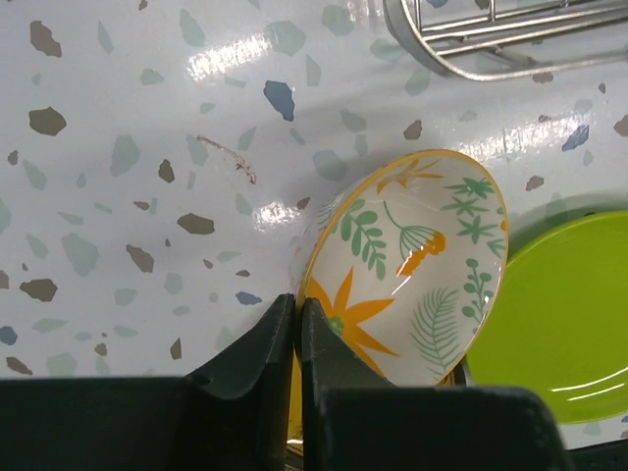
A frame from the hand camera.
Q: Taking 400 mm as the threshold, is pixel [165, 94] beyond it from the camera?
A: no
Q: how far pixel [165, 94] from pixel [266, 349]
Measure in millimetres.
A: Estimated: 158 mm.
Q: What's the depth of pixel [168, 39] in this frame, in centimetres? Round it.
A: It's roughly 18 cm from the lens.
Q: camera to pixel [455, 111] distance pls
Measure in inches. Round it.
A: 8 in.
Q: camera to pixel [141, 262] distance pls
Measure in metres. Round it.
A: It's 0.23 m away.
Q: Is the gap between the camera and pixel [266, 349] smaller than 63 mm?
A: no
